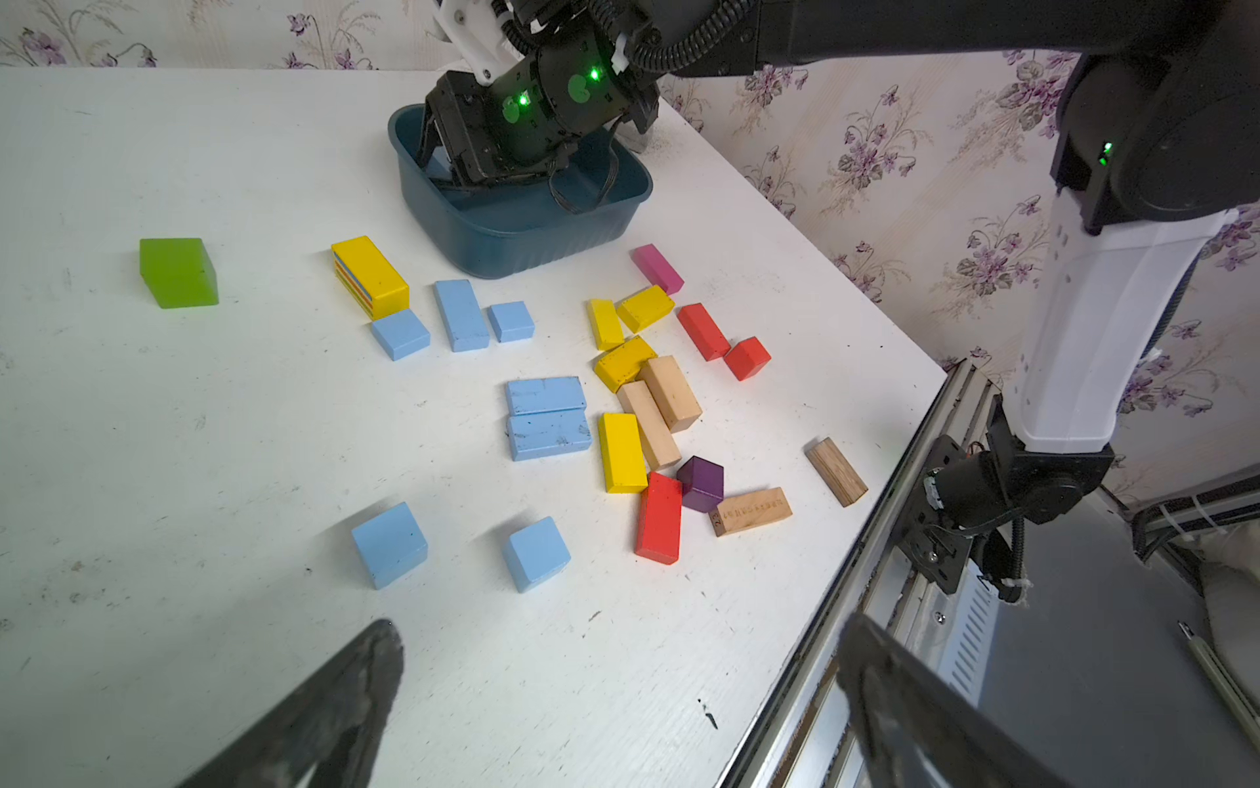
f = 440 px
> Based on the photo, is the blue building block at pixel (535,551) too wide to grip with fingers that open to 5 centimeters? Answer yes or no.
no
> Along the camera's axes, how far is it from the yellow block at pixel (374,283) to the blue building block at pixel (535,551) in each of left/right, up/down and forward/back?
right 13.1 centimeters, then down 16.7 centimeters, then back 5.6 centimeters
